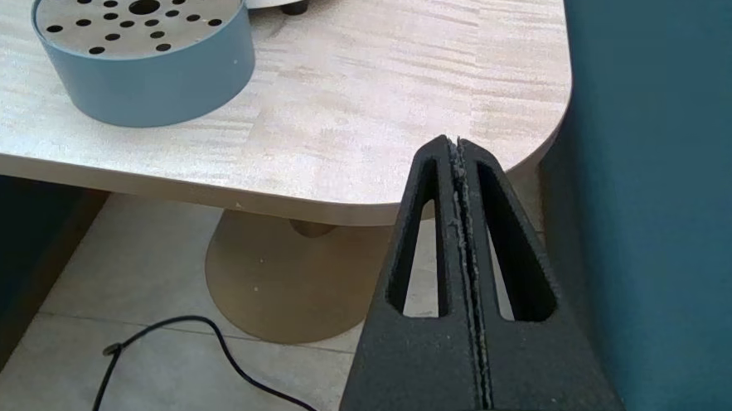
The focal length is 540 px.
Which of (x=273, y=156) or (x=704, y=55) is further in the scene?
(x=704, y=55)

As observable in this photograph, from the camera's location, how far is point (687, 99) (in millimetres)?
744

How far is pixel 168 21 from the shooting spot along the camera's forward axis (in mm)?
309

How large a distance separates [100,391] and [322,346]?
0.391m

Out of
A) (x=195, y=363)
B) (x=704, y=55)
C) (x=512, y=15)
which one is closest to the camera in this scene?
(x=512, y=15)

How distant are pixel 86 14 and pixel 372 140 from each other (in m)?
0.181

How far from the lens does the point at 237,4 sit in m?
0.319

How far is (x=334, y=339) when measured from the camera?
3.412 ft

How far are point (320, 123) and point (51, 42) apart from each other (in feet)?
0.485

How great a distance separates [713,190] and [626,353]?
264 millimetres

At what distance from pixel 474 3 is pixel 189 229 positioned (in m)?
0.939

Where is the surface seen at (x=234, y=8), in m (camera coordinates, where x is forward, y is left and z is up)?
(0.316, 0.078, 0.117)

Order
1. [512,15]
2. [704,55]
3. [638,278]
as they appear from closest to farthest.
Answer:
1. [512,15]
2. [638,278]
3. [704,55]

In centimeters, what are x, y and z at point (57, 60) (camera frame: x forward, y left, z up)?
(29.9, 16.9, 8.0)

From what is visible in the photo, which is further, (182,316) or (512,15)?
(182,316)

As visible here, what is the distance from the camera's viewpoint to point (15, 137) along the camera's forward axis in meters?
0.317

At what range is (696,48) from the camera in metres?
0.814

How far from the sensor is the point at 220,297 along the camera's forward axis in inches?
43.09

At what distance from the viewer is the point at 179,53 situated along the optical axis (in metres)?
0.294

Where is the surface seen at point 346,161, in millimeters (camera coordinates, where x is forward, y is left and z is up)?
(301, 11, 25)

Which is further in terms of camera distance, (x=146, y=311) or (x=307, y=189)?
(x=146, y=311)

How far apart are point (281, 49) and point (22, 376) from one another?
0.940 metres

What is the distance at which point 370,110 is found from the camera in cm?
32.5
